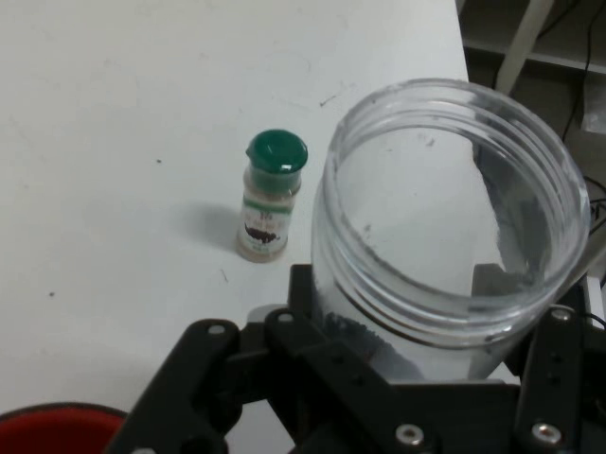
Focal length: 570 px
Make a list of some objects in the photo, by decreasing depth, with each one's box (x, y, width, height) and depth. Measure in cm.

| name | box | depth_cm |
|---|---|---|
| green-capped spice bottle | [238, 130, 70, 132] | 34.9 |
| red bowl | [0, 403, 126, 51] | 28.3 |

